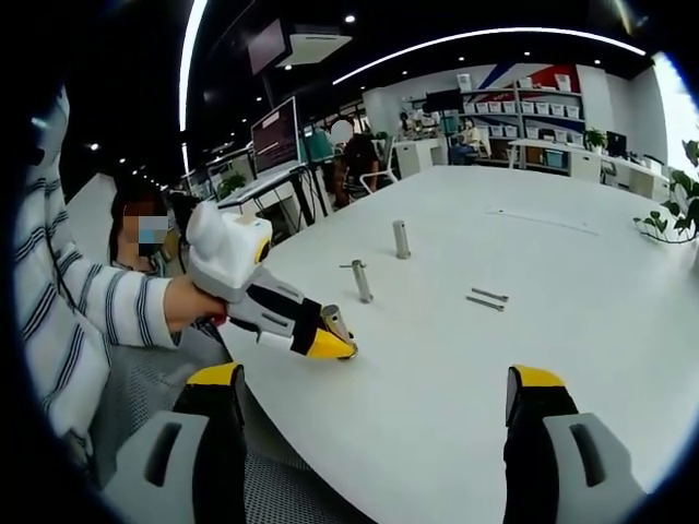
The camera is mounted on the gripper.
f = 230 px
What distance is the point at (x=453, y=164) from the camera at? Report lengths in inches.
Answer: I'd estimate 140.6 in.
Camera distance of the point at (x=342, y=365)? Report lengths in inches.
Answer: Depth: 9.4 in.
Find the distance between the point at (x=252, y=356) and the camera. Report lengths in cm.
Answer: The camera is 27.5 cm from the point at (x=252, y=356).
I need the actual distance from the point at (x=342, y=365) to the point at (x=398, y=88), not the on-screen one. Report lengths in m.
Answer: Just about 6.566 m.
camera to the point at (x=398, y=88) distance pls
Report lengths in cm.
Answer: 467.6 cm, roughly.
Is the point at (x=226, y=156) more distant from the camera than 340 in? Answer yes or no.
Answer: No
